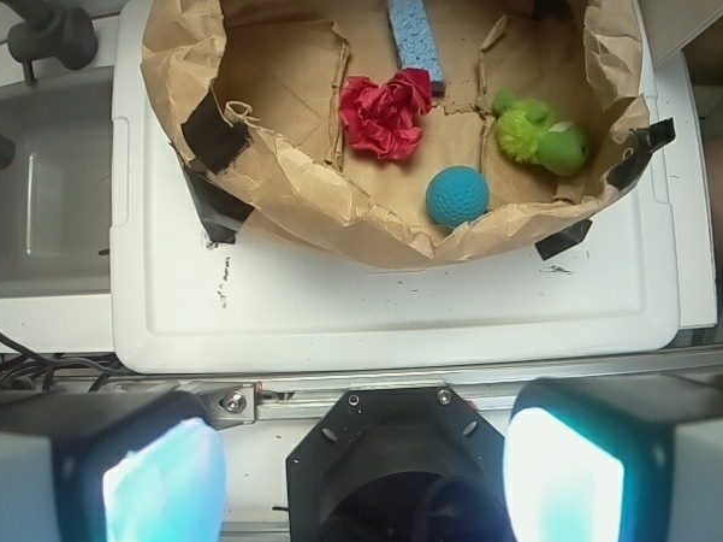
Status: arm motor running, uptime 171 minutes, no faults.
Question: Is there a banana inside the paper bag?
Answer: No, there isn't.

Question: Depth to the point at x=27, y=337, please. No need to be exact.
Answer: 0.27 m.

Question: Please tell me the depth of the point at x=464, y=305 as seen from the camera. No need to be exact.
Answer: 0.27 m.

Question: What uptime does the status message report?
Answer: 171 minutes

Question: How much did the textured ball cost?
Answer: I can't tell the ball's price from a photo.

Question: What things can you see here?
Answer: I can see a brown paper bag with black tape, a crumpled red paper, a blue ball, a blue sponge-like block, a fuzzy green toy, a white lid-like surface, a sink and some gripper parts.

